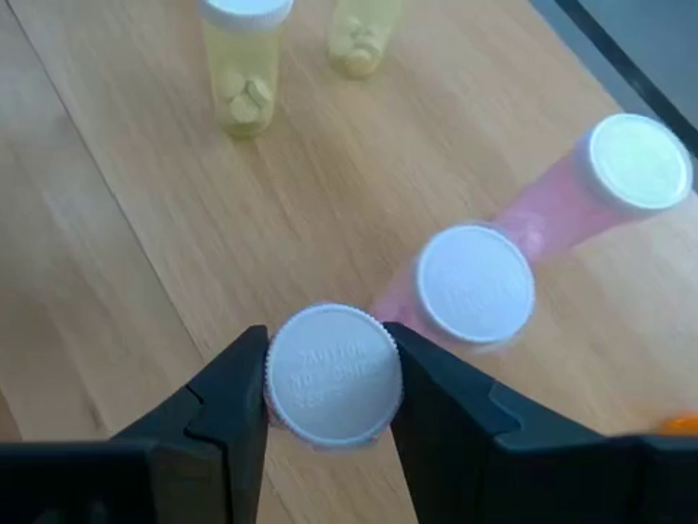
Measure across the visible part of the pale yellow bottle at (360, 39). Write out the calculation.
Real size ≈ 2.3 cm
Edge pixels: (329, 39), (390, 39)
Size in the image = 390 − 329 = 61 px
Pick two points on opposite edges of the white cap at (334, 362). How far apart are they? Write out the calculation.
Real size ≈ 2.7 cm
Edge pixels: (334, 304), (334, 447)
Size in the image = 447 − 304 = 143 px
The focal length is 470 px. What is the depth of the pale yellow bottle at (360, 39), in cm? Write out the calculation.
Depth = focal length × real size / size in the image = 470 × 2.3 / 61 = 17.7 cm
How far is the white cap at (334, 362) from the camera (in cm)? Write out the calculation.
Depth = focal length × real size / size in the image = 470 × 2.7 / 143 = 8.9 cm
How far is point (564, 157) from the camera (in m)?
0.125
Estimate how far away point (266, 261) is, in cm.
16.3
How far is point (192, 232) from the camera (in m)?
0.164
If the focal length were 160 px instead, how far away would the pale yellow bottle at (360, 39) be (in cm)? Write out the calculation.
Depth = focal length × real size / size in the image = 160 × 2.3 / 61 = 6.0 cm
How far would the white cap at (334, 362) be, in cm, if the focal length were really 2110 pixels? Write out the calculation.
Depth = focal length × real size / size in the image = 2110 × 2.7 / 143 = 39.8 cm
